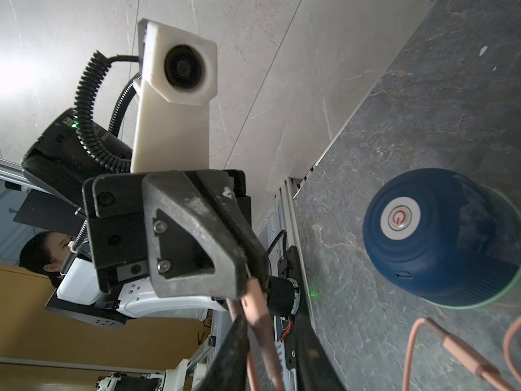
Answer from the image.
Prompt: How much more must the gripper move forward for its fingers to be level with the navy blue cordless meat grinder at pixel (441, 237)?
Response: around 4.5 cm

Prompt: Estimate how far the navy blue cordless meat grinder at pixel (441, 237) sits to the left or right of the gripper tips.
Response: 9.8 cm to the right

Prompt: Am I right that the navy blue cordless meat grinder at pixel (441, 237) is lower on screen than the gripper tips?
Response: no

